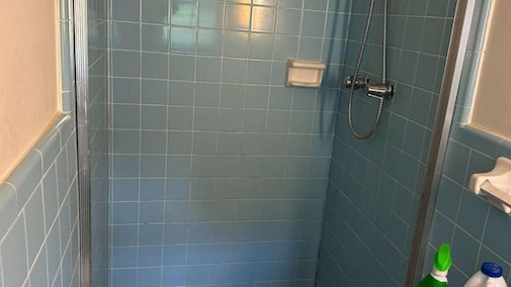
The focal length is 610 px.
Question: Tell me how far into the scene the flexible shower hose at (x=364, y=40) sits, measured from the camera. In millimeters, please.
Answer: About 2097 mm from the camera.

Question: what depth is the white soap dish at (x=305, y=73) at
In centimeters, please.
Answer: 229.1 cm.

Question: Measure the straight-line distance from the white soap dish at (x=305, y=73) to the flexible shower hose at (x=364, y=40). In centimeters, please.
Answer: Around 28.9 cm, point to point.

